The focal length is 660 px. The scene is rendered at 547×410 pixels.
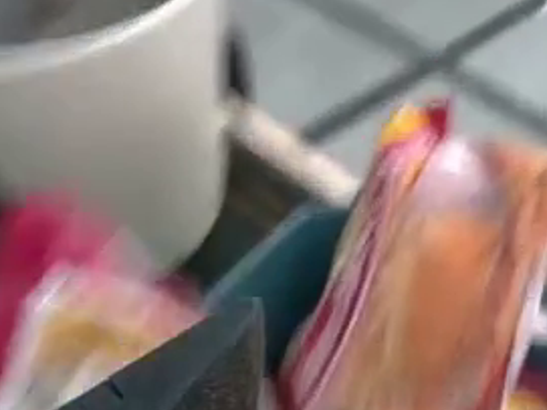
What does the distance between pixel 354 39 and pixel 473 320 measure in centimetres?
183.8

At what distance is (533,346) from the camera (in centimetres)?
21.9

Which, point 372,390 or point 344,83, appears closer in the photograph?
point 372,390

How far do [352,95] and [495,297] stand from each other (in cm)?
162.2

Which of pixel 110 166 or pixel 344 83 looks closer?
pixel 110 166

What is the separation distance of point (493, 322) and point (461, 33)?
189.8 centimetres

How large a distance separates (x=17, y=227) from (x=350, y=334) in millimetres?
78

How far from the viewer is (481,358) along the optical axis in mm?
139

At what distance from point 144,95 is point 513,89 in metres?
1.633

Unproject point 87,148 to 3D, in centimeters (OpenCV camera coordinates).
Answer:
(-6.5, -2.0, 24.7)

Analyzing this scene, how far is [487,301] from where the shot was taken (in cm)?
13.7

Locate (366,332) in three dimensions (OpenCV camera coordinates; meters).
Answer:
(0.022, 0.030, 0.153)

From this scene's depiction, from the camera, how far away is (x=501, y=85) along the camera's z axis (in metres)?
1.707

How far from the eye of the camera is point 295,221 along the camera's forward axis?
0.775 ft

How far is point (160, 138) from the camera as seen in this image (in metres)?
0.262

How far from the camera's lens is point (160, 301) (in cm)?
16.4

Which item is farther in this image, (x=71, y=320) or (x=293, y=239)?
(x=293, y=239)

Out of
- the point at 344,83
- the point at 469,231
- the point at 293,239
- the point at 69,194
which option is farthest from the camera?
the point at 344,83

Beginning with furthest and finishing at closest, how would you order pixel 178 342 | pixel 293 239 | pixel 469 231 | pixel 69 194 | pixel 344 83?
pixel 344 83 → pixel 69 194 → pixel 293 239 → pixel 469 231 → pixel 178 342

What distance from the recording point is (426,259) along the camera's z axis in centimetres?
14.4

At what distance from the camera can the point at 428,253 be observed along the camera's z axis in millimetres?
144

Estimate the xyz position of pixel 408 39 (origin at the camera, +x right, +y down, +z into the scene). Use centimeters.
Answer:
(39.4, -48.0, 188.1)

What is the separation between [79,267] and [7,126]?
0.101 metres
